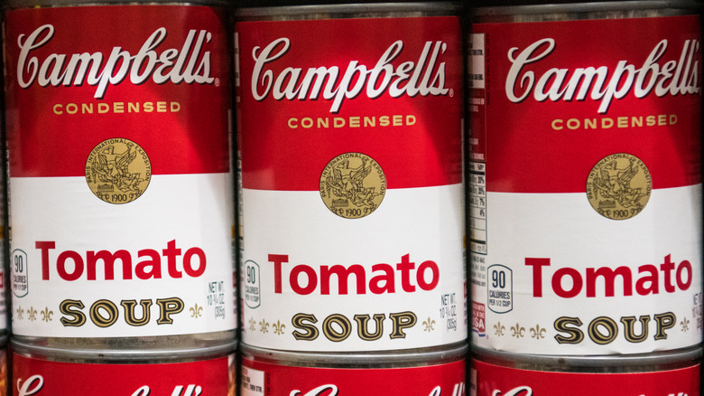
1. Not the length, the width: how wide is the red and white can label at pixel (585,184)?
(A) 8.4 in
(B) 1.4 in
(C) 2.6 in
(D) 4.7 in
C
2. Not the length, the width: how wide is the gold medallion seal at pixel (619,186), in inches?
0.8 in
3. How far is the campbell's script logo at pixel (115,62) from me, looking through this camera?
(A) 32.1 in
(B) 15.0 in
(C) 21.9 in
B
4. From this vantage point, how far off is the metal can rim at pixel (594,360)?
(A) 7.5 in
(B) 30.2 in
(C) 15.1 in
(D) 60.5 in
C
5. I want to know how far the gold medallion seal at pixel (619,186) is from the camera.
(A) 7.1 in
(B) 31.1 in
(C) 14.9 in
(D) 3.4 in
C
